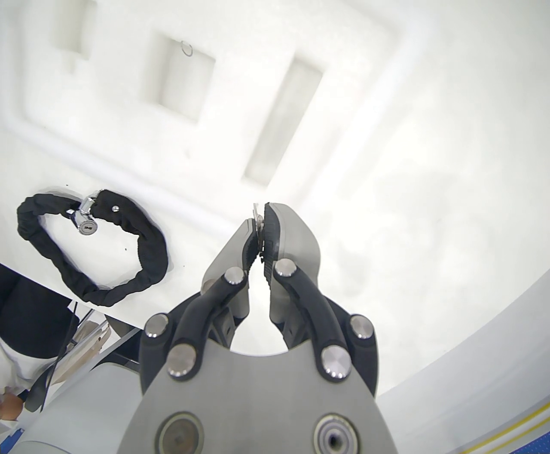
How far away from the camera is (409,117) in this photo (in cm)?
16.4

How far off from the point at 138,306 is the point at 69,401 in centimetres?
24.5

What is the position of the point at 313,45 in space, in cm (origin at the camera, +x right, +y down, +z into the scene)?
(3.1, -11.5, 12.7)

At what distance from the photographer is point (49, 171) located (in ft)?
0.773

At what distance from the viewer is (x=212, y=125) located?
0.158 metres

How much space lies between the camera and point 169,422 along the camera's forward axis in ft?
0.162

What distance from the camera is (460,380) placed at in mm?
1155

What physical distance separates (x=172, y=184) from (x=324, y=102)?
13.9cm

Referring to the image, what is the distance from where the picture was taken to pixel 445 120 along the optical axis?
0.522ft

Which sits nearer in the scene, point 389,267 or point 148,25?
point 148,25

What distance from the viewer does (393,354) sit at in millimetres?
299

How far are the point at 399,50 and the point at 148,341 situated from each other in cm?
20.4

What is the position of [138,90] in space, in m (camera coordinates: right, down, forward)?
(-0.098, -0.100, 0.152)

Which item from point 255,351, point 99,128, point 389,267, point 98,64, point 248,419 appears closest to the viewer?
point 248,419

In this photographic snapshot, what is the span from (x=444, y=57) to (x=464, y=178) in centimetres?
10.4

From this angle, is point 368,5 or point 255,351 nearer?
point 368,5

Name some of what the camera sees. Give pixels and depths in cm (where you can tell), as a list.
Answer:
- cylinder [87,224]: 22.1 cm
- white foam tray [108,142]: 16.9 cm
- small metal ring [187,47]
- small metal key [256,214]

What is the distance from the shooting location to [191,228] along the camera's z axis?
246 millimetres
